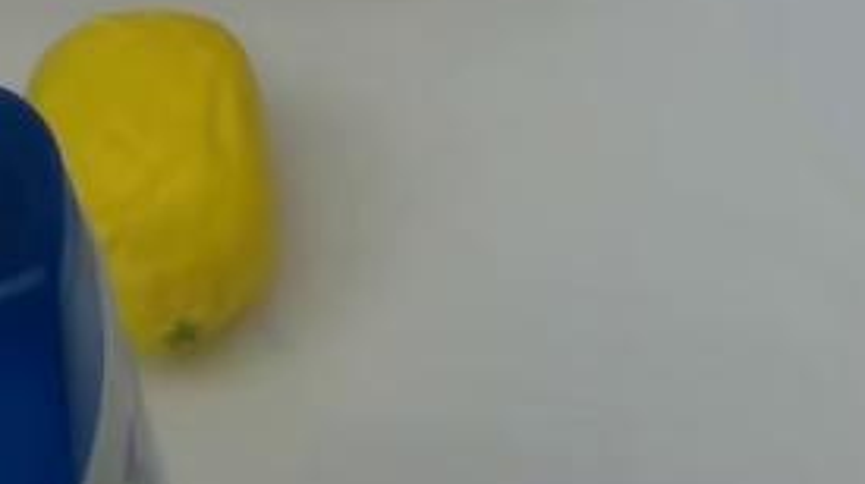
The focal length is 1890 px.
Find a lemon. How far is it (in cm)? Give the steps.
Location: (149, 99)
Edges: (112, 15), (238, 320)
Size in the image = sqrt((238 - 112)^2 + (320 - 15)^2) = 330 px
Actual size: about 7.8 cm
Depth = focal length * actual size / size in the image = 1890 * 7.8 / 330 = 44.7 cm
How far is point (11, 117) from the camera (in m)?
0.26
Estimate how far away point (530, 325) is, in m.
0.45
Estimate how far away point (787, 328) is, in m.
0.44
